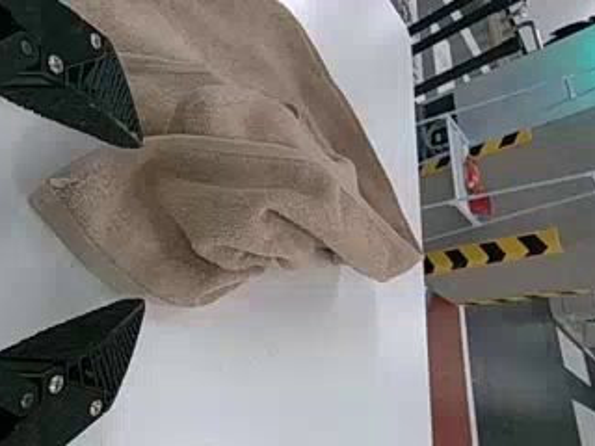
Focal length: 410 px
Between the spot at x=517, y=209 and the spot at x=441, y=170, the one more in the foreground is the spot at x=517, y=209.
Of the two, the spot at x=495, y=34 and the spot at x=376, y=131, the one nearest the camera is the spot at x=376, y=131.
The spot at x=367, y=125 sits 0.58 m from the camera.
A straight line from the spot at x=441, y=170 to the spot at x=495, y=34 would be 6.04 m long.
